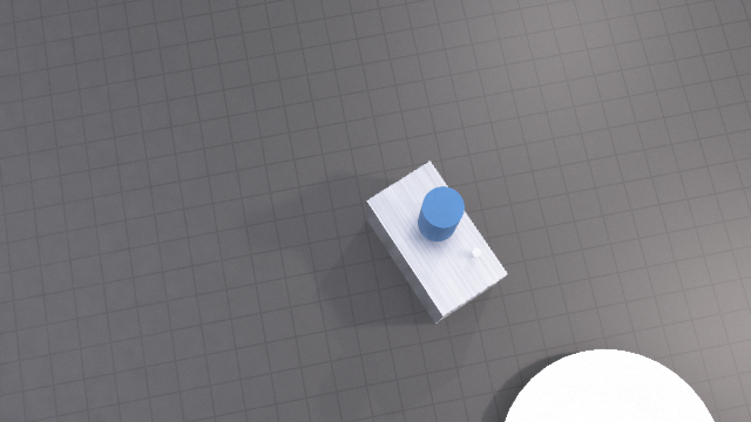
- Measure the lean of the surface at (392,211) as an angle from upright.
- 90 degrees
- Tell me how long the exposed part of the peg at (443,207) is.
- 2 inches
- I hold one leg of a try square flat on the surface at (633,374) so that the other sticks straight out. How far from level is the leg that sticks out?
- 68 degrees
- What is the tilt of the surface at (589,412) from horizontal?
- 0 degrees
